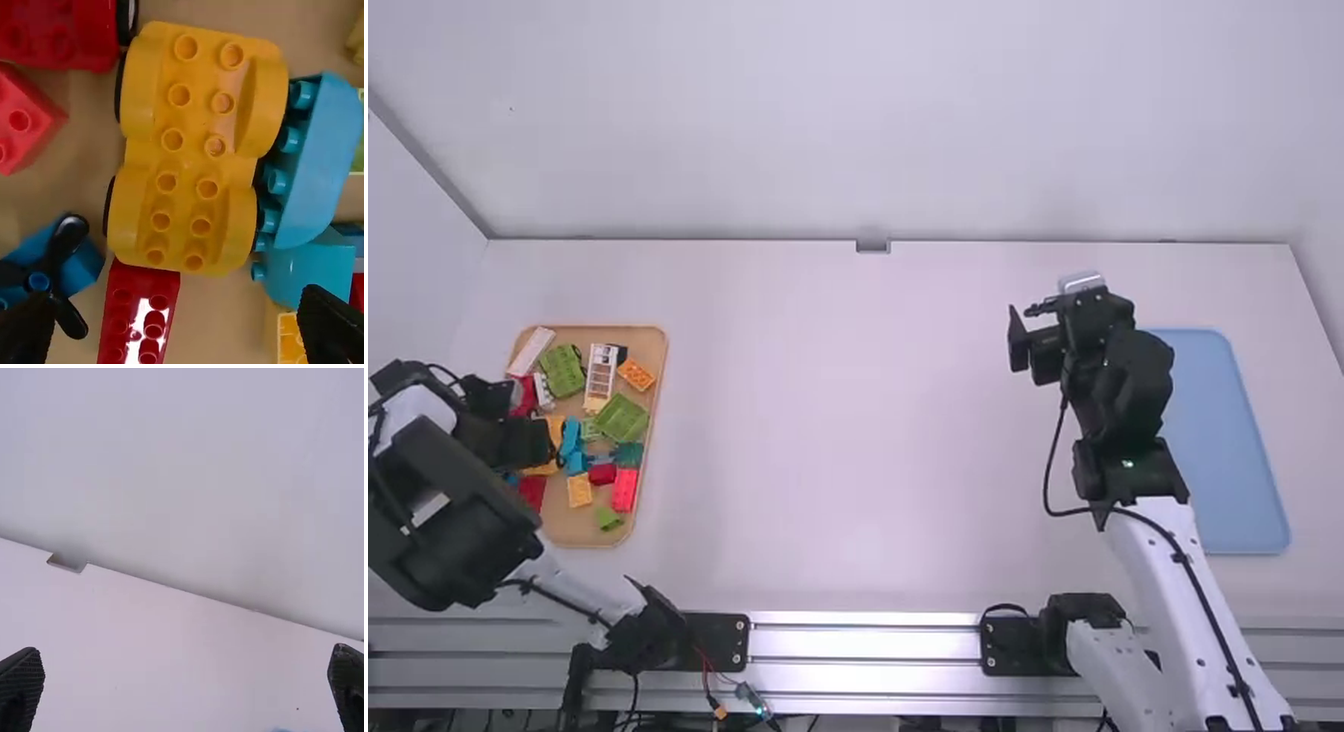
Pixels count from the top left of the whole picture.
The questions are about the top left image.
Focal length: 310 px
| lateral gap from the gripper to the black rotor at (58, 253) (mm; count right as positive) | -51 |
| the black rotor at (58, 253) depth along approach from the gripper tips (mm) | 39 |
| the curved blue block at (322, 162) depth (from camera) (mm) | 111 |
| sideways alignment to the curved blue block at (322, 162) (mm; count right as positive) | +53 |
